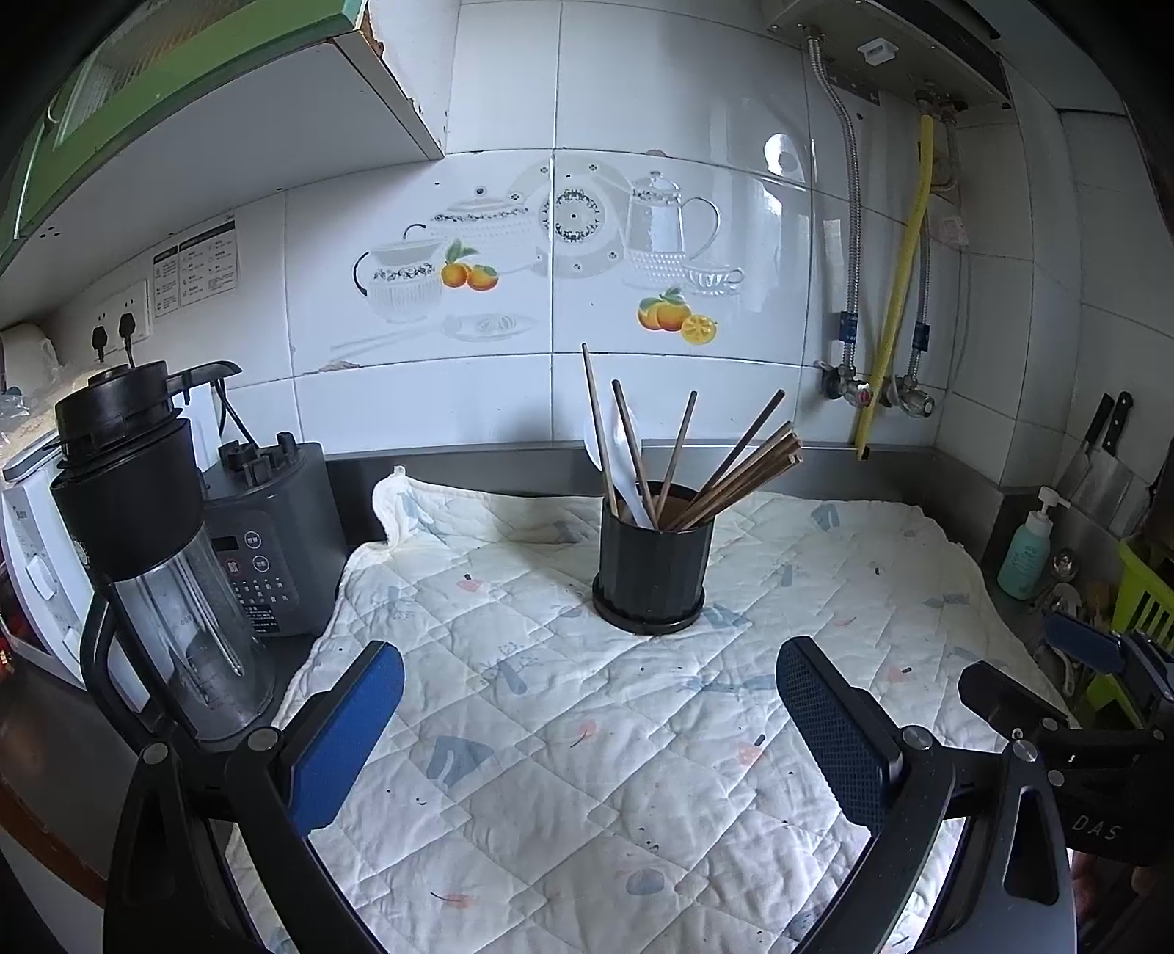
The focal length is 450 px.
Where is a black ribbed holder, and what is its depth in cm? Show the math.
Location: (646, 591)
Endpoints: (599, 565), (703, 578)
Size in pixels = √((703 - 599)² + (578 - 565)²) = 105 px
Actual size ≈ 9.6 cm
Depth = focal length × actual size / size in pixels = 450 × 9.6 / 105 = 41.1 cm
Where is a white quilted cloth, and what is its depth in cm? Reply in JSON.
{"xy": [569, 783], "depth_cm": 26.9}
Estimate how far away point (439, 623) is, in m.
0.414
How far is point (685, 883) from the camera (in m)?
0.199
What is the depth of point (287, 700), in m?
0.305
